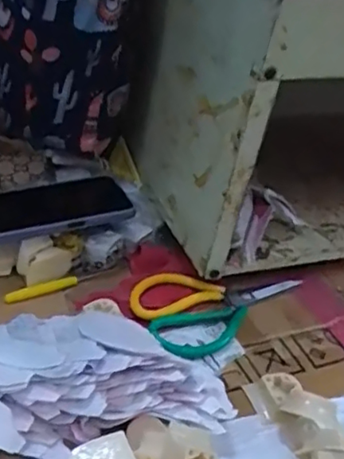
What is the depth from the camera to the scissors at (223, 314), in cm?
62.7
